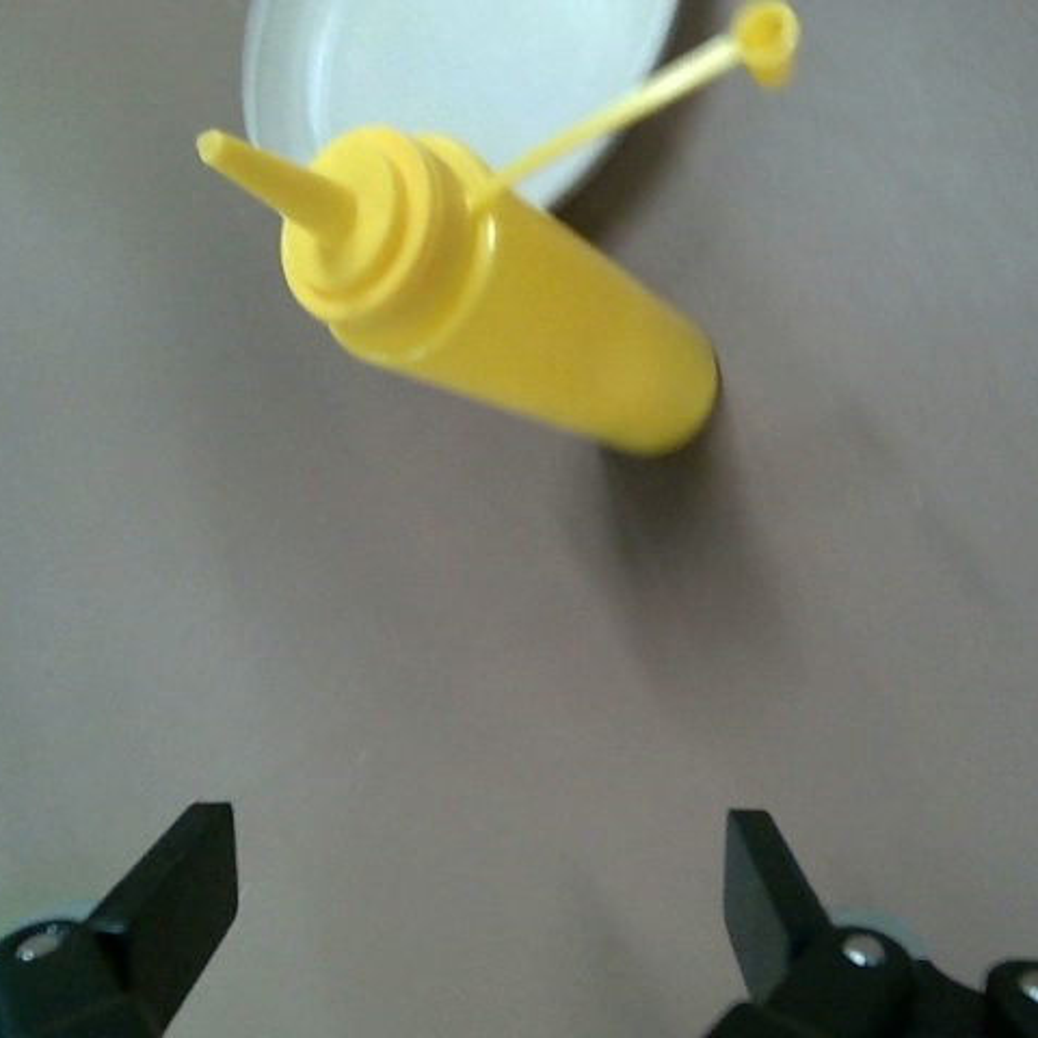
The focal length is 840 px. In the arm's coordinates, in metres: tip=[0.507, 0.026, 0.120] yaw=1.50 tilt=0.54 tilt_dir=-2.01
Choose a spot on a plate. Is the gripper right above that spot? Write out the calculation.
Plate: pixel (491, 74)
Where the gripper would land: (695, 727)
Error right in the picture ≈ -0.072 m
Error up in the picture ≈ 0.242 m
Picture right, in the arm's axes = (cos(yaw), sin(yaw)) = (cos(1.50), sin(1.50)) = (0.071, 0.997)
Picture up, in the arm's axes = (-sin(yaw), cos(yaw)) = (-0.997, 0.071)
Move = error right * picture right + error up * picture up = -0.072 * (0.071, 0.997) + 0.242 * (-0.997, 0.071) = (-0.246, -0.055) m
Target = tip + move = (0.507, 0.026) + (-0.246, -0.055) = (0.261, -0.029) m
Length of the move = sqrt((-0.246)^2 + (-0.055)^2) = 0.252 m
Lined up (within 0.02 m)? 0.252 >= 0.02, so no
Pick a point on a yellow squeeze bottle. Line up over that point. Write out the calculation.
Yellow squeeze bottle: pixel (448, 282)
Where the gripper would land: (695, 727)
Error right in the picture ≈ 0.003 m
Error up in the picture ≈ 0.104 m
Picture right, in the arm's axes = (cos(yaw), sin(yaw)) = (cos(1.50), sin(1.50)) = (0.071, 0.997)
Picture up, in the arm's axes = (-sin(yaw), cos(yaw)) = (-0.997, 0.071)
Move = error right * picture right + error up * picture up = 0.003 * (0.071, 0.997) + 0.104 * (-0.997, 0.071) = (-0.103, 0.010) m
Target = tip + move = (0.507, 0.026) + (-0.103, 0.010) = (0.404, 0.036) m
Length of the move = sqrt((-0.103)^2 + 0.010^2) = 0.103 m
Lined up before moving (within 0.02 m)? 0.103 >= 0.02, so no
